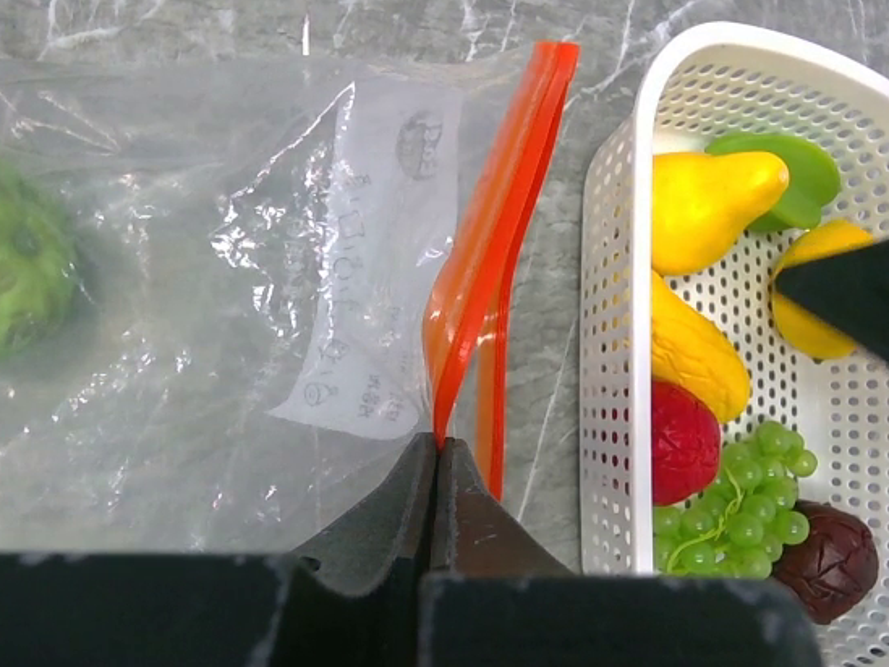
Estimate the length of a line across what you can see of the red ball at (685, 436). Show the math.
Physical size ≈ 5.5 cm
Endpoints: (685, 390), (685, 497)
Size in the image = 497 − 390 = 107 px
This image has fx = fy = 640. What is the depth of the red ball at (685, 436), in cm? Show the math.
Depth = focal length × physical size ÷ size in the image = 640 × 5.5 ÷ 107 = 32.9 cm
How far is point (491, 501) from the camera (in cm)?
10.3
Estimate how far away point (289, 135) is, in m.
0.31
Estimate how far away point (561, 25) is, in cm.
38.1
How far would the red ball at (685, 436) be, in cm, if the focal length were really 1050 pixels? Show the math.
Depth = focal length × physical size ÷ size in the image = 1050 × 5.5 ÷ 107 = 54.0 cm
